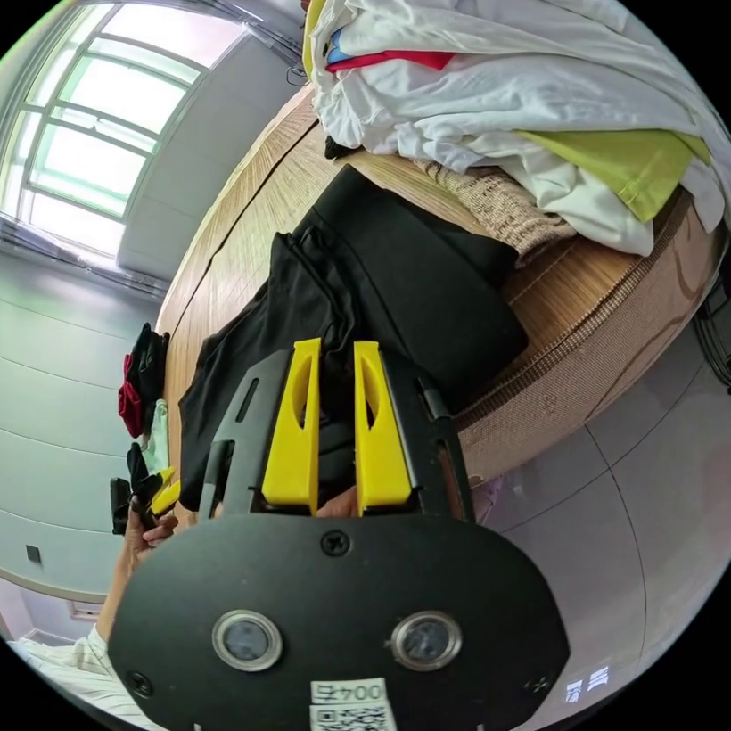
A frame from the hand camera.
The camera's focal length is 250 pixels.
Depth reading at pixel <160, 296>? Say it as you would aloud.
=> two hundred eight centimetres
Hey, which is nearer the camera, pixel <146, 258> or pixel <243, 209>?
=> pixel <243, 209>
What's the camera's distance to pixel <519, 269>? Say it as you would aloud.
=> fifteen centimetres
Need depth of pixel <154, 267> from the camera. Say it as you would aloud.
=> one hundred ninety centimetres
